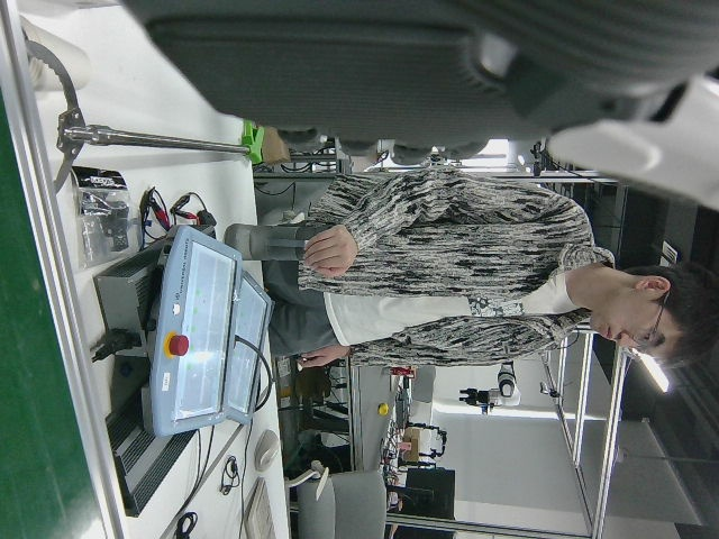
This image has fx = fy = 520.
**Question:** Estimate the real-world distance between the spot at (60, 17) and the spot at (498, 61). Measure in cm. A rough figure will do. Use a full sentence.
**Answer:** The real-world distance between the spot at (60, 17) and the spot at (498, 61) is approximately 76 centimetres.

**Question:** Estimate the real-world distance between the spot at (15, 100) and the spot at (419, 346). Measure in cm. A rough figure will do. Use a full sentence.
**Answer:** The real-world distance between the spot at (15, 100) and the spot at (419, 346) is approximately 101 centimetres.

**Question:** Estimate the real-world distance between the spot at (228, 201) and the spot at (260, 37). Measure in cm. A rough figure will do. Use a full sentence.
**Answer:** The real-world distance between the spot at (228, 201) and the spot at (260, 37) is approximately 103 centimetres.

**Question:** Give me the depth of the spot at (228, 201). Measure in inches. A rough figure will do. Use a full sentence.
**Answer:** The camera is separated from the spot at (228, 201) by 42 inches.

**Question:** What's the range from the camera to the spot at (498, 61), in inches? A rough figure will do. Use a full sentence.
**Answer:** In this image, the depth of the spot at (498, 61) is roughly 3 inches.

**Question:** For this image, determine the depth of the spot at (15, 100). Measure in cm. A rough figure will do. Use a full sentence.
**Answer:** From the lens, the spot at (15, 100) is about 29 centimetres away.

